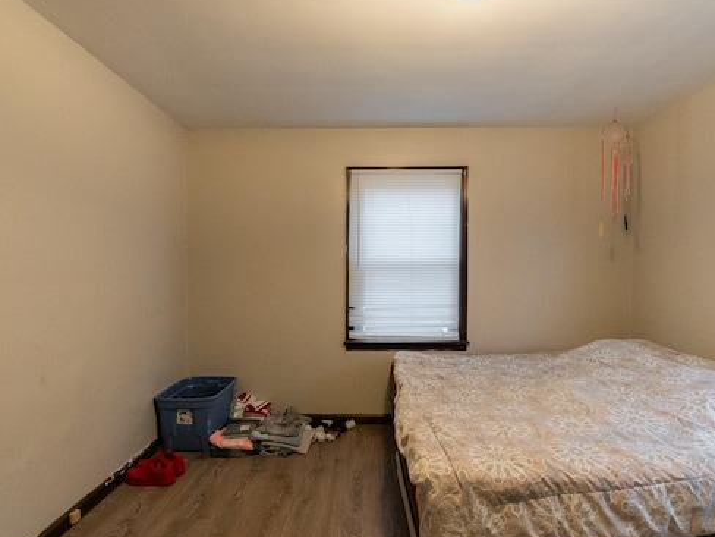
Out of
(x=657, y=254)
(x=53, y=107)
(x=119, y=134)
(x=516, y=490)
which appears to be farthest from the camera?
(x=657, y=254)

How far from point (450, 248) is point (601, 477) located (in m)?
2.04

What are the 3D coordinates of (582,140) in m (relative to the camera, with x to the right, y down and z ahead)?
(1.80, -1.02, 3.03)

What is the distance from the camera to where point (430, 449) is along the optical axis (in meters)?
1.41

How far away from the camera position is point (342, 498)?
2.05 m

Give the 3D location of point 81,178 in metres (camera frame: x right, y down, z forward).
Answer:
(-1.41, -0.46, 1.97)

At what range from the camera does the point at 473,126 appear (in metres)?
3.04

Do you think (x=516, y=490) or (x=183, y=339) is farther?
(x=183, y=339)

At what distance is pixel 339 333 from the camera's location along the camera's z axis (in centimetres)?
309

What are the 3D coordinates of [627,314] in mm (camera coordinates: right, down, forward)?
(2215, 382, 3048)

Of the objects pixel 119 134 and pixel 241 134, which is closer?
pixel 119 134

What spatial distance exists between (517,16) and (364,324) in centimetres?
221

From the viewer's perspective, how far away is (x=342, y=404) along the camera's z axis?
3.06 m

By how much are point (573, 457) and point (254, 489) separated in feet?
5.59

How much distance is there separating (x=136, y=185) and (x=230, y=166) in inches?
31.9

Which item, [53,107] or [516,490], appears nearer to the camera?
[516,490]

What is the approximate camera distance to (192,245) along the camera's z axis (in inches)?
123

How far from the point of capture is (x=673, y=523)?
3.90 feet

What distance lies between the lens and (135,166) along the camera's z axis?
96.4 inches

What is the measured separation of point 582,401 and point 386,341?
150 centimetres

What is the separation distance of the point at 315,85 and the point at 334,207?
0.98 m

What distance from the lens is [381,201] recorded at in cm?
308

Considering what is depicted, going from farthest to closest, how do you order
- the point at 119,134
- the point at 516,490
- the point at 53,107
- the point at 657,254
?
the point at 657,254, the point at 119,134, the point at 53,107, the point at 516,490
